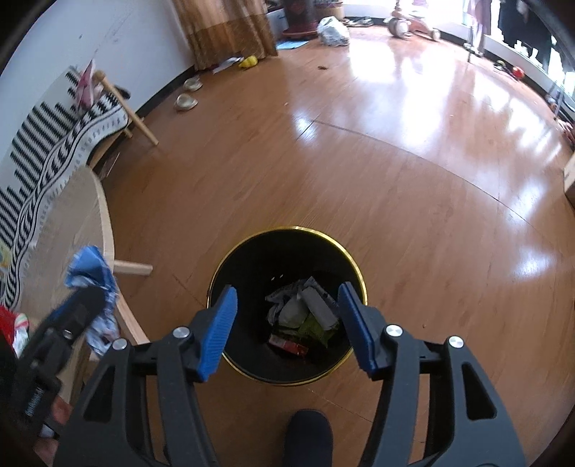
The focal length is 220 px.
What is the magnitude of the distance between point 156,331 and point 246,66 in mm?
1703

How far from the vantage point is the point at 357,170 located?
26.26 inches

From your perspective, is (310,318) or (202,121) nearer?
(310,318)

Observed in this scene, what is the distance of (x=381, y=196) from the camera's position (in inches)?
24.05

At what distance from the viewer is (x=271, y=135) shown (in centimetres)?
82.6

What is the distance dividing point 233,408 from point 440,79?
71.37 inches

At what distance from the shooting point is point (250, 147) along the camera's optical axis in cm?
82.4

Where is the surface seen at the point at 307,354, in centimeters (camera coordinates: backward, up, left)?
(-42.1, -25.3, -4.1)

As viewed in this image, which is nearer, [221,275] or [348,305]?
[348,305]

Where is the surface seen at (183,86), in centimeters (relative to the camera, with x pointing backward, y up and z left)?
(-134.7, 123.0, 86.5)

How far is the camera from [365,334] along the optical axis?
0.08 meters

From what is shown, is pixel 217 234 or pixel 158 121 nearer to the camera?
pixel 217 234

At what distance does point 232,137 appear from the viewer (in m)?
0.89

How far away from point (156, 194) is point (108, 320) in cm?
94.7

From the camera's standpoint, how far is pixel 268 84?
3.458 ft

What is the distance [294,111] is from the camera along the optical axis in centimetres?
87.4

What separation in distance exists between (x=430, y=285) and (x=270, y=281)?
41.1cm

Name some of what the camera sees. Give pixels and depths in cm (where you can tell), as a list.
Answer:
- red box (288,347): 42.6 cm
- green packet (316,331): 44.6 cm
- floor (359,162): 67.8 cm
- black-and-white patterned blanket (47,169)
